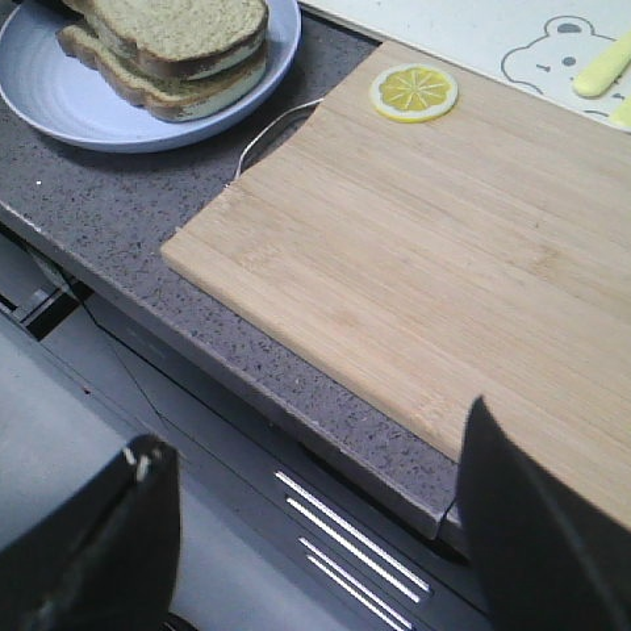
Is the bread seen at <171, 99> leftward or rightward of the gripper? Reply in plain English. With the gripper as reference, the bread seen at <171, 99> sits to the left.
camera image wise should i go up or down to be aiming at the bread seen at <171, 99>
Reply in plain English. Aiming the end effector at the bread seen at <171, 99> requires, in the camera image, a move up.
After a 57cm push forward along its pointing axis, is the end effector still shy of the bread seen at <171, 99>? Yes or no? No
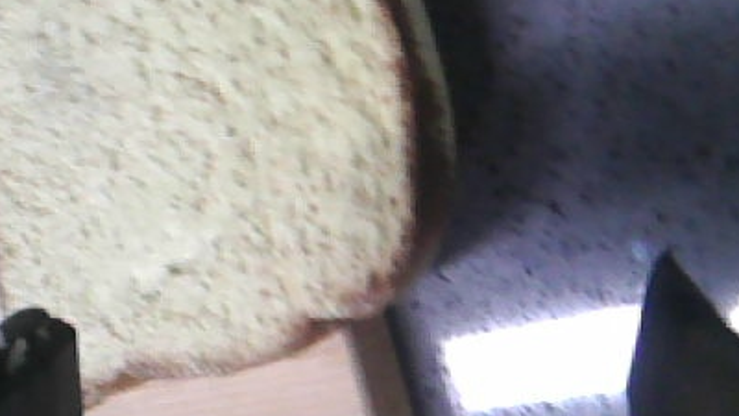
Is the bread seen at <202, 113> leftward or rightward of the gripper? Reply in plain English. With the gripper as reference, the bread seen at <202, 113> sits to the left.
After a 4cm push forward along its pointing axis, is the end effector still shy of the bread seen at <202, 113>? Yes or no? Yes
